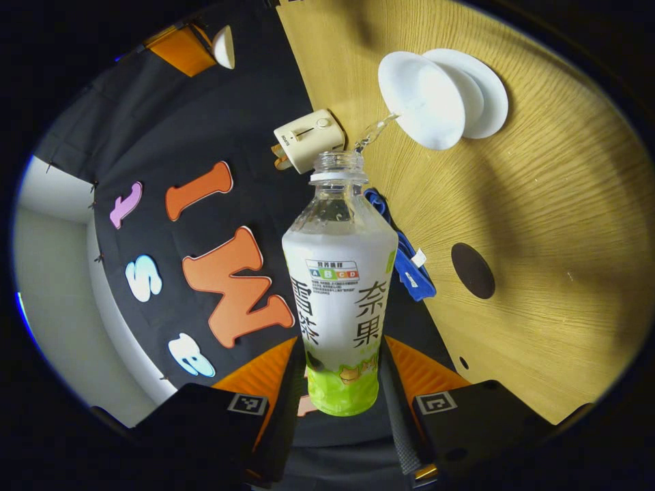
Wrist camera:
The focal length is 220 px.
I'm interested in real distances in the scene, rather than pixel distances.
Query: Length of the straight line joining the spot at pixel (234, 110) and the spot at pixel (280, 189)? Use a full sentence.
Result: As the crow flies, the spot at pixel (234, 110) to the spot at pixel (280, 189) is 15.2 in.
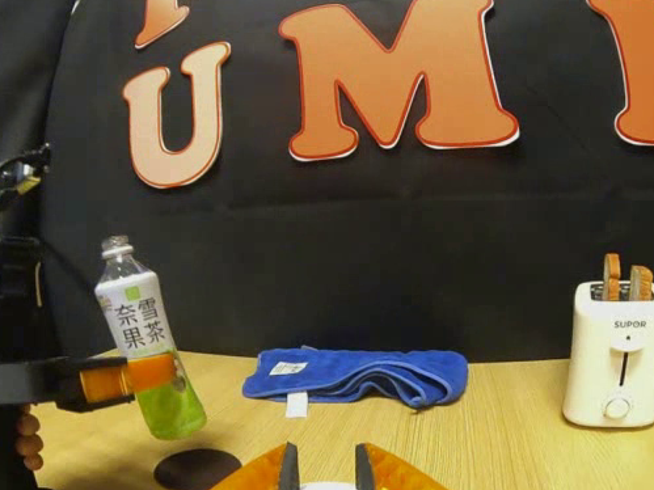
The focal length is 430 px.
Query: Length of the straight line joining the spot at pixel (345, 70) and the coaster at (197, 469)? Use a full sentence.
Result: As the crow flies, the spot at pixel (345, 70) to the coaster at (197, 469) is 28.1 in.
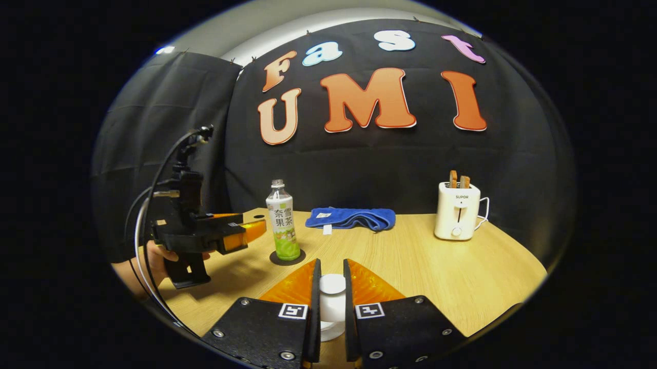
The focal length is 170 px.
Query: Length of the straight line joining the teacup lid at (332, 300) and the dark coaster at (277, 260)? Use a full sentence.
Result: As the crow flies, the teacup lid at (332, 300) to the dark coaster at (277, 260) is 13.5 in.
